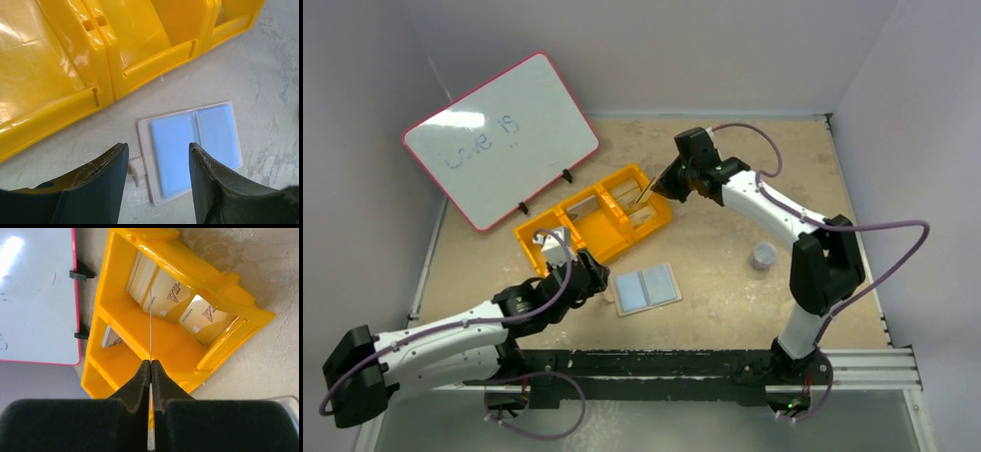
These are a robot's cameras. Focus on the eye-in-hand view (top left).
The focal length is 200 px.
I want to know how far the spot at pixel x=24, y=35 is from the camera.
Options: 19 centimeters | 10 centimeters
19 centimeters
does the yellow bin near x=60, y=60 sit closer to the lens than the spot at pixel x=287, y=56 does
Options: Yes | No
Yes
How far are the spot at pixel x=250, y=179 and the yellow bin near x=60, y=60 from each other?
Options: 64 centimeters | 32 centimeters
32 centimeters
What's the depth of the spot at pixel x=250, y=179 in this frame?
Options: 14 centimeters | 21 centimeters | 32 centimeters
32 centimeters
Could you figure out which of the spot at pixel x=23, y=116 and the spot at pixel x=116, y=83 is farther away?
Options: the spot at pixel x=23, y=116 | the spot at pixel x=116, y=83
the spot at pixel x=116, y=83
How far into the scene is the spot at pixel x=89, y=60, counting from the camera?
Options: 5 centimeters | 16 centimeters | 9 centimeters | 30 centimeters
16 centimeters
